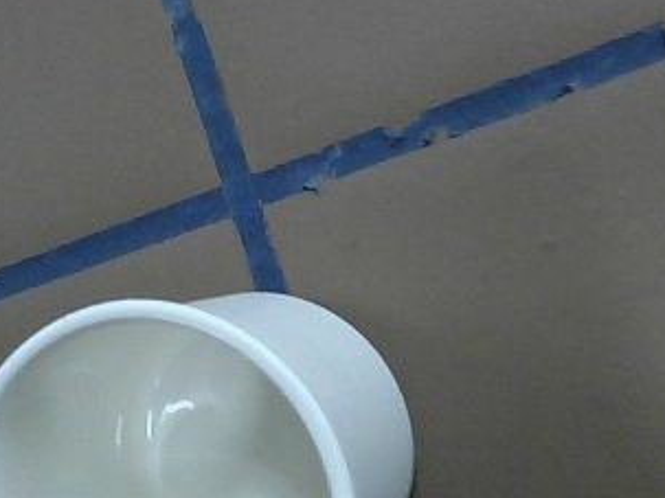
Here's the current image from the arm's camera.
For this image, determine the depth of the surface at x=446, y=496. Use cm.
28.9 cm
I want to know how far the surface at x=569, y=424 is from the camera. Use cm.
28.0 cm
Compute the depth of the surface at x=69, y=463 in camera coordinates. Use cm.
26.0 cm
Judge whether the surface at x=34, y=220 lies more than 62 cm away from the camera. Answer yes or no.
no
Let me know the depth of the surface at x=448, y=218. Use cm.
28.6 cm
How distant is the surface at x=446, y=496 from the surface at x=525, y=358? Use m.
0.045 m
